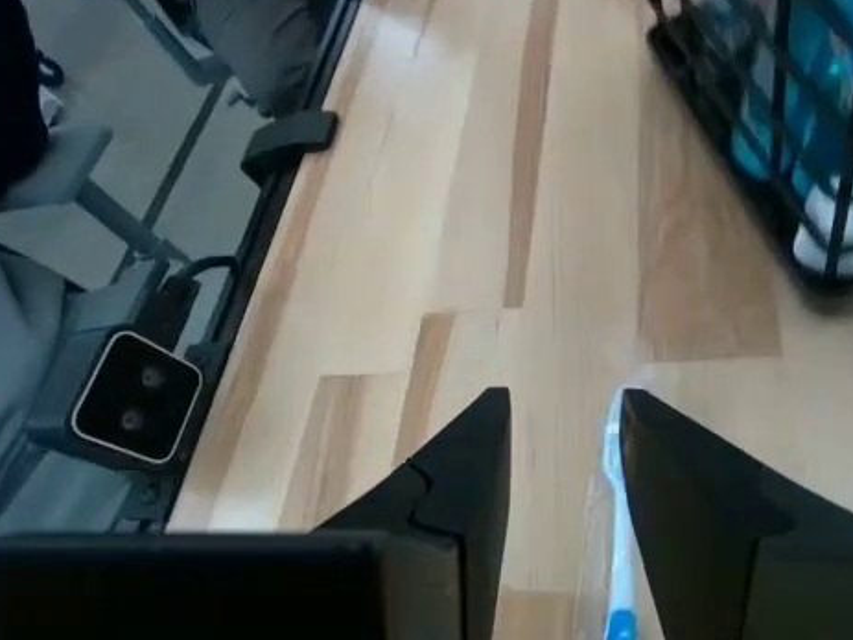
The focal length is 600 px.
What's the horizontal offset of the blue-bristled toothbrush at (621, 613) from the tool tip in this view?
Right 2.1 centimetres.
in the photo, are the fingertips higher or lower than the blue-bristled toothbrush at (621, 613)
Higher.
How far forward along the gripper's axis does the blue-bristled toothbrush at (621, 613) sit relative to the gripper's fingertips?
2.9 centimetres.
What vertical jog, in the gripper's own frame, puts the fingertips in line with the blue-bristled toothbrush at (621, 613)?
Down 8.1 centimetres.
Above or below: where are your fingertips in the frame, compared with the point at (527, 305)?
Below.
